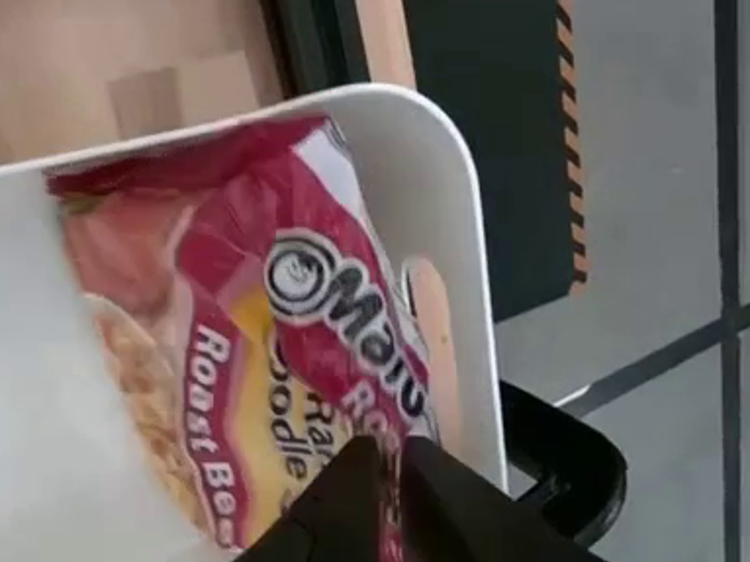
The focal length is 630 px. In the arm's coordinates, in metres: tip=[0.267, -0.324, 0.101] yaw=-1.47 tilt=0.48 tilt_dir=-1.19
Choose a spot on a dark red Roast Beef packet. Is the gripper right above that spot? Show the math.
Dark red Roast Beef packet: pixel (265, 373)
Going straight down, the gripper lands at: (223, 349)
Error right in the image ≈ -0.013 m (measured parallel to the ground, though from here the point appears right of the landing spot)
Error up in the image ≈ 0.011 m (measured parallel to the ground, though from here the point appears below the landing spot)
Image right, in the arm's axes = (cos(yaw), sin(yaw)) = (cos(-1.47), sin(-1.47)) = (0.101, -0.995)
Image up, in the arm's axes = (-sin(yaw), cos(yaw)) = (0.995, 0.101)
Move = error right · image right + error up · image up = -0.013 · (0.101, -0.995) + 0.011 · (0.995, 0.101) = (0.010, 0.014) m
Target = tip + move = (0.267, -0.324) + (0.010, 0.014) = (0.277, -0.310) m
Distance to move = √(0.010² + 0.014²) = 0.017 m
Lined up (within 0.02 m)? 0.017 < 0.02, so yes
